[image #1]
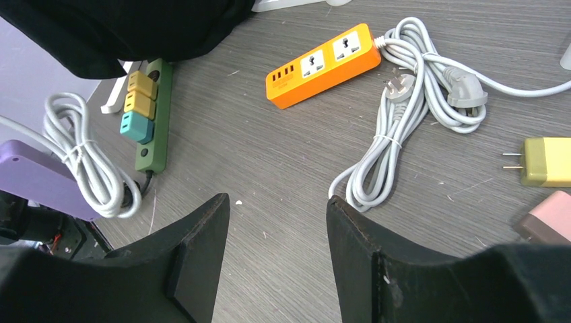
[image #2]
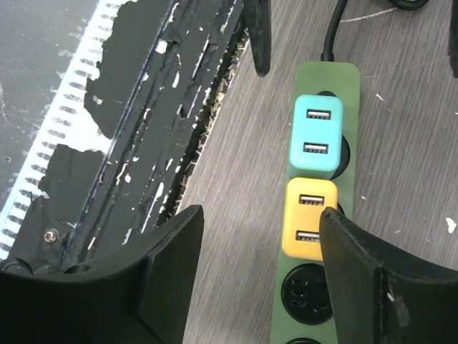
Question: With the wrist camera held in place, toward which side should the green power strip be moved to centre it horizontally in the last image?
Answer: left

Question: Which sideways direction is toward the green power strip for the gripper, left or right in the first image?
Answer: left

